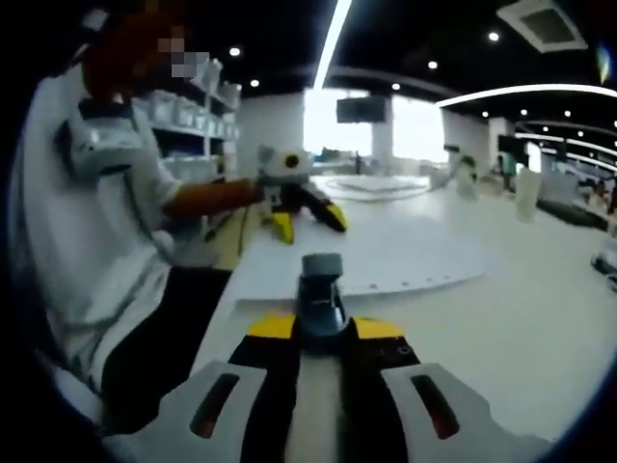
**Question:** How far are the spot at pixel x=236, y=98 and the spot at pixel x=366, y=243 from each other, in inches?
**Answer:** roughly 151.1 in

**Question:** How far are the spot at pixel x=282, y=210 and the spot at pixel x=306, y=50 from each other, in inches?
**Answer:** roughly 148.7 in

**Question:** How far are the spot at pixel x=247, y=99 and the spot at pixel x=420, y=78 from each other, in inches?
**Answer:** roughly 152.8 in

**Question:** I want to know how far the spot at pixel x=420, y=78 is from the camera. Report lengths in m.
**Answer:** Looks like 3.237 m.

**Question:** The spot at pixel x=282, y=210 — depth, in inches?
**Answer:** Approximately 11.3 in.

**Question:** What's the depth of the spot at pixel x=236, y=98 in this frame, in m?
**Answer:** Somewhere near 2.931 m.

